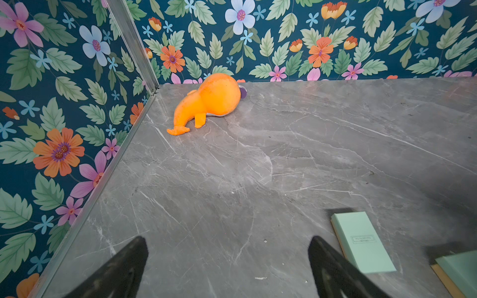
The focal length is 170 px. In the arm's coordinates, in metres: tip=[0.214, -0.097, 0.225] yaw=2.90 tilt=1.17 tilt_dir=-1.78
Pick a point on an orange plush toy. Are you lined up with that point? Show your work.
Orange plush toy: pixel (208, 103)
Where the gripper would land, going straight down: (239, 281)
Error right in the picture ≈ -0.068 m
Error up in the picture ≈ 0.350 m
Picture right, in the arm's axes = (cos(yaw), sin(yaw)) = (cos(2.90), sin(2.90)) = (-0.971, 0.239)
Picture up, in the arm's axes = (-sin(yaw), cos(yaw)) = (-0.239, -0.971)
Move = error right × picture right + error up × picture up = -0.068 × (-0.971, 0.239) + 0.350 × (-0.239, -0.971) = (-0.018, -0.356) m
Target = tip + move = (0.214, -0.097) + (-0.018, -0.356) = (0.196, -0.453) m
Distance to move = √((-0.018)² + (-0.356)²) = 0.356 m
Lined up (within 0.02 m)? 0.356 ≥ 0.02, so no
